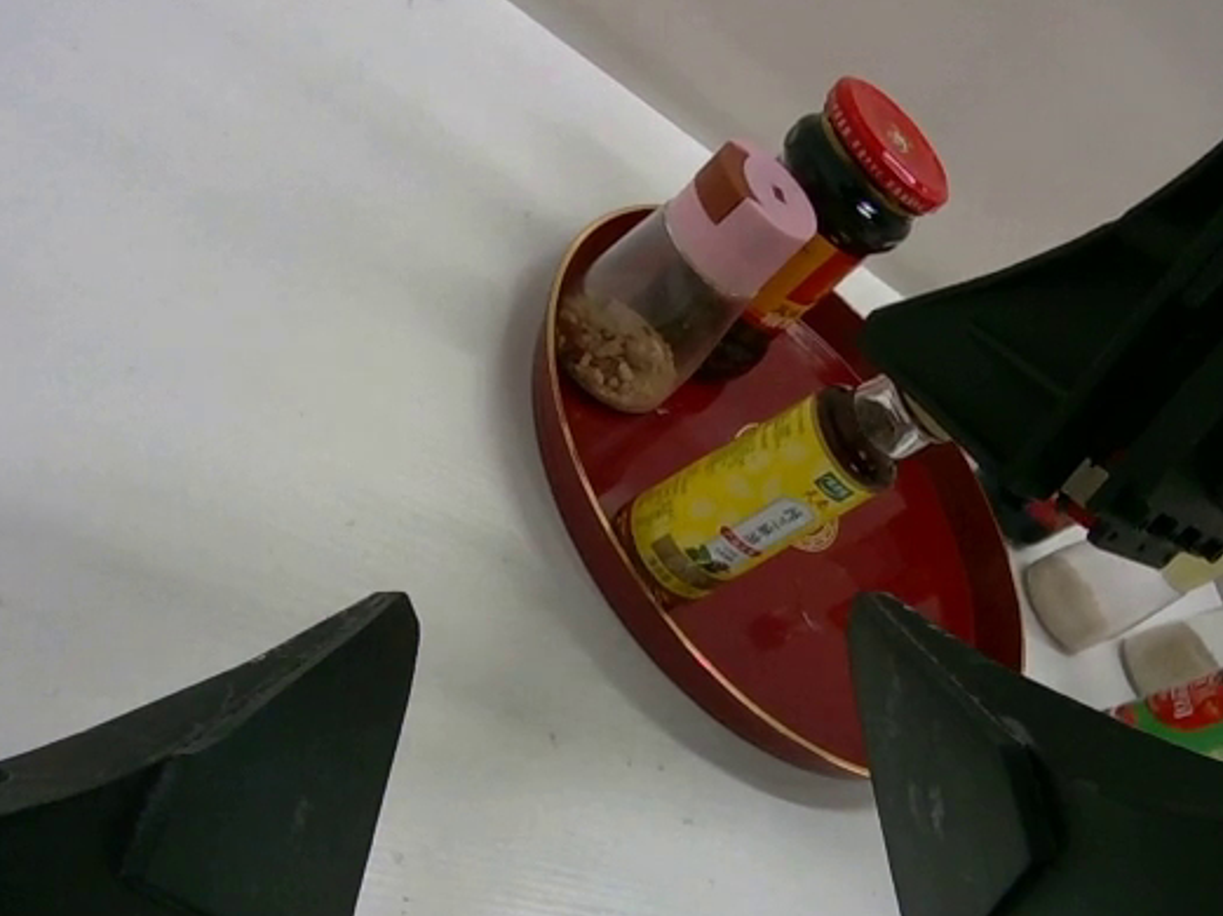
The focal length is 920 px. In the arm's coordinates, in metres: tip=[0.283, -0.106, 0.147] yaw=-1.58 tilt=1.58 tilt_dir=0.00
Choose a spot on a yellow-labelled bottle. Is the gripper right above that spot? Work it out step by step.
Yellow-labelled bottle: at (724, 515)
Spot straight below the gripper: (301, 844)
Error right in the picture: about 0.087 m
Error up in the picture: about 0.108 m
Picture right, in the arm's axes = (cos(yaw), sin(yaw)) = (cos(-1.58), sin(-1.58)) = (-0.009, -1.000)
Picture up, in the arm's axes = (-sin(yaw), cos(yaw)) = (1.000, -0.009)
Move = error right * picture right + error up * picture up = 0.087 * (-0.009, -1.000) + 0.108 * (1.000, -0.009) = (0.107, -0.088) m
New position = tip + move = (0.283, -0.106) + (0.107, -0.088) = (0.390, -0.194) m
Length of the move = sqrt(0.107^2 + (-0.088)^2) = 0.139 m
Lined up (within 0.02 m)? 0.139 >= 0.02, so no
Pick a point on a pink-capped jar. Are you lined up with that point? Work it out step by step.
Pink-capped jar: at (656, 304)
Spot straight below the gripper: (301, 844)
Error right in the picture: about 0.062 m
Error up in the picture: about 0.205 m
Picture right, in the arm's axes = (cos(yaw), sin(yaw)) = (cos(-1.58), sin(-1.58)) = (-0.009, -1.000)
Picture up, in the arm's axes = (-sin(yaw), cos(yaw)) = (1.000, -0.009)
Move = error right * picture right + error up * picture up = 0.062 * (-0.009, -1.000) + 0.205 * (1.000, -0.009) = (0.204, -0.064) m
New position = tip + move = (0.283, -0.106) + (0.204, -0.064) = (0.487, -0.170) m
Length of the move = sqrt(0.204^2 + (-0.064)^2) = 0.214 m
Lined up (within 0.02 m)? 0.214 >= 0.02, so no
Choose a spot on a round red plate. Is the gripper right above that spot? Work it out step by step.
Round red plate: at (754, 649)
Spot straight below the gripper: (301, 844)
Error right in the picture: about 0.156 m
Error up in the picture: about 0.112 m
Picture right, in the arm's axes = (cos(yaw), sin(yaw)) = (cos(-1.58), sin(-1.58)) = (-0.009, -1.000)
Picture up, in the arm's axes = (-sin(yaw), cos(yaw)) = (1.000, -0.009)
Move = error right * picture right + error up * picture up = 0.156 * (-0.009, -1.000) + 0.112 * (1.000, -0.009) = (0.111, -0.157) m
New position = tip + move = (0.283, -0.106) + (0.111, -0.157) = (0.394, -0.263) m
Length of the move = sqrt(0.111^2 + (-0.157)^2) = 0.192 m
Lined up (within 0.02 m)? 0.192 >= 0.02, so no
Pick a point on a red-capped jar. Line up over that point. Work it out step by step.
Red-capped jar: at (865, 163)
Spot straight below the gripper: (301, 844)
Error right in the picture: about 0.101 m
Error up in the picture: about 0.243 m
Picture right, in the arm's axes = (cos(yaw), sin(yaw)) = (cos(-1.58), sin(-1.58)) = (-0.009, -1.000)
Picture up, in the arm's axes = (-sin(yaw), cos(yaw)) = (1.000, -0.009)
Move = error right * picture right + error up * picture up = 0.101 * (-0.009, -1.000) + 0.243 * (1.000, -0.009) = (0.242, -0.103) m
New position = tip + move = (0.283, -0.106) + (0.242, -0.103) = (0.525, -0.209) m
Length of the move = sqrt(0.242^2 + (-0.103)^2) = 0.263 m
Lined up before the move (within 0.02 m)? 0.263 >= 0.02, so no
